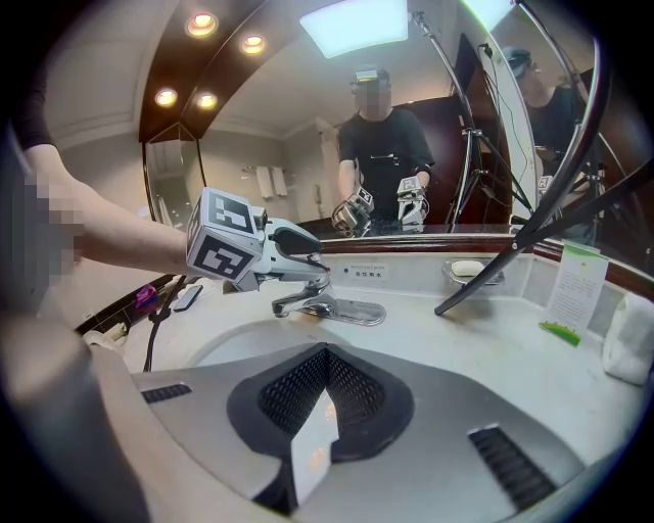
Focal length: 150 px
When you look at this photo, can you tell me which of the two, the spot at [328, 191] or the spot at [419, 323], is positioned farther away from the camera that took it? The spot at [328, 191]
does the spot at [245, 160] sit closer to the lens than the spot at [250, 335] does No
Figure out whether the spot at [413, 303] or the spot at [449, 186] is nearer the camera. The spot at [413, 303]
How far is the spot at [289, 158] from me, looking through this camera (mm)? 1734 millimeters
